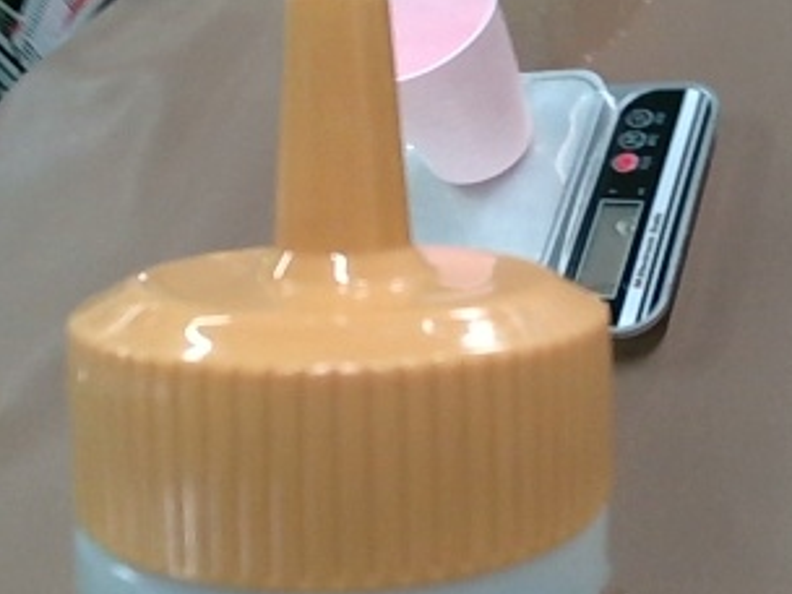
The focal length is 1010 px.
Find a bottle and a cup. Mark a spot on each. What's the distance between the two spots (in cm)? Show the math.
Bottle: at (342, 428), depth ≈ 8.6 cm
Cup: at (465, 115), depth ≈ 45.8 cm
Gap across the image ≈ 7.5 cm
Depth gap = 45.8 - 8.6 = 37.2 cm
Straight-line distance = √(gap across the image² + depth gap²) = √(7.5² + 37.2²) = 37.9 cm
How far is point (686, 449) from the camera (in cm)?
41.5
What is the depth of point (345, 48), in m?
0.101
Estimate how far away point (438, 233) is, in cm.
49.5
